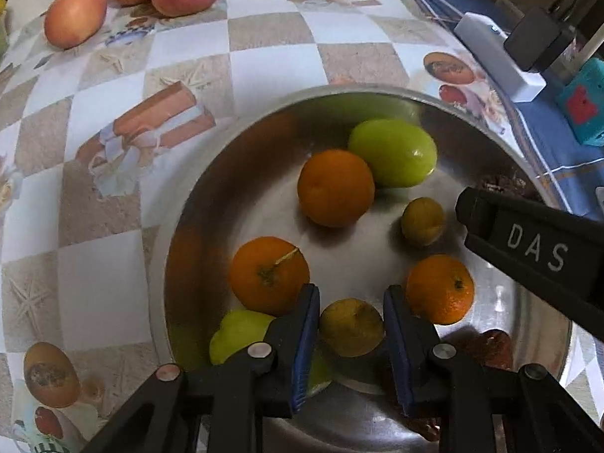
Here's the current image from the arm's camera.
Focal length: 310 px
If the robot shifts sideways to the camera's left, does it go toward or away from the small yellow fruit at pixel <423, 215>?
Options: away from | toward
-> away from
Which side of the small yellow fruit at pixel <423, 215> would you tap to send it toward the middle of the picture, right or left?
Options: left | right
-> right
